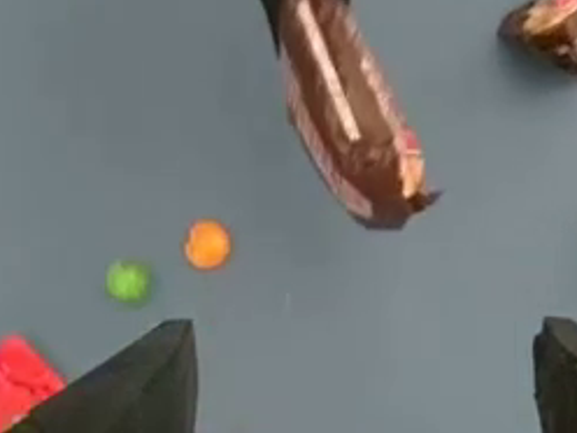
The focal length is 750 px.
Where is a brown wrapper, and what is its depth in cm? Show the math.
Position in the image: (361, 140)
Edge pixels: (291, 116), (380, 70)
Size in the image = √((380 - 291)² + (116 - 70)²) = 100 px
True size ≈ 2.9 cm
Distance = focal length · true size / size in the image = 750 · 2.9 / 100 = 21.8 cm
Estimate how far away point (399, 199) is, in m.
0.201
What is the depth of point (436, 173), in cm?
29.8
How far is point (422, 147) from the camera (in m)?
0.300
